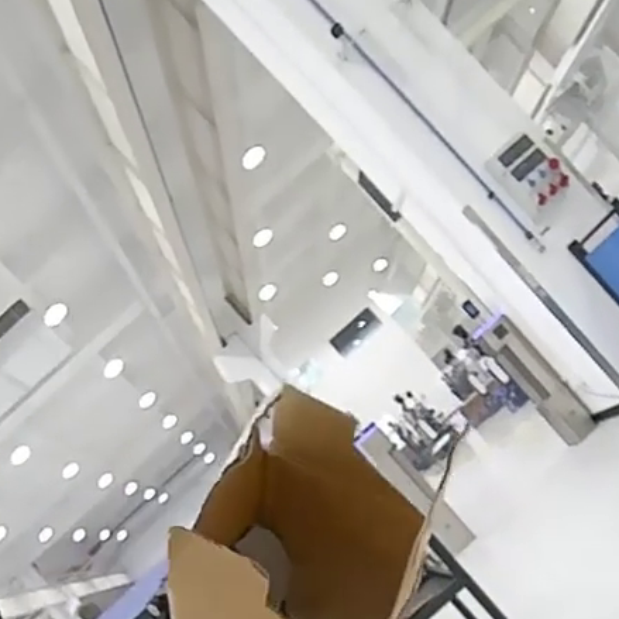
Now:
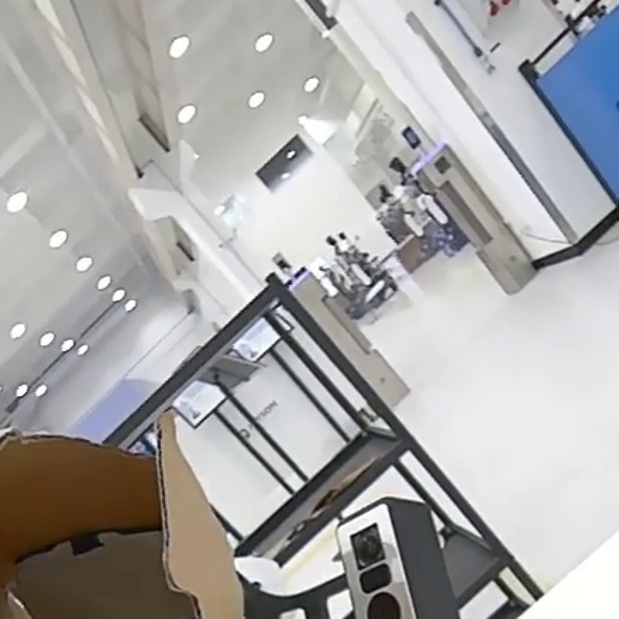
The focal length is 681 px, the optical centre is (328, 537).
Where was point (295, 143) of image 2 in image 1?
[365, 314]
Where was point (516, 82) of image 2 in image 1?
[566, 259]
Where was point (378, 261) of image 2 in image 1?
[444, 417]
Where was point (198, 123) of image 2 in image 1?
[277, 300]
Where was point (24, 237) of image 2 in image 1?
[118, 399]
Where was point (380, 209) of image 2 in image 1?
[444, 370]
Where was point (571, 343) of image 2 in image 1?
out of view
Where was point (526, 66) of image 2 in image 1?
[575, 246]
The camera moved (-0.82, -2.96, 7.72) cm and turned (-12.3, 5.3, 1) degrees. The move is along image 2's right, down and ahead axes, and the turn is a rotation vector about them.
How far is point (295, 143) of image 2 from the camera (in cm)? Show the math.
In image 1: (365, 314)
Lens distortion: too large to triangulate
Depth by eye ≈ 543.8 cm
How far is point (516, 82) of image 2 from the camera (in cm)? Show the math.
In image 1: (566, 259)
Lens distortion: too large to triangulate
Depth by eye ≈ 365.5 cm
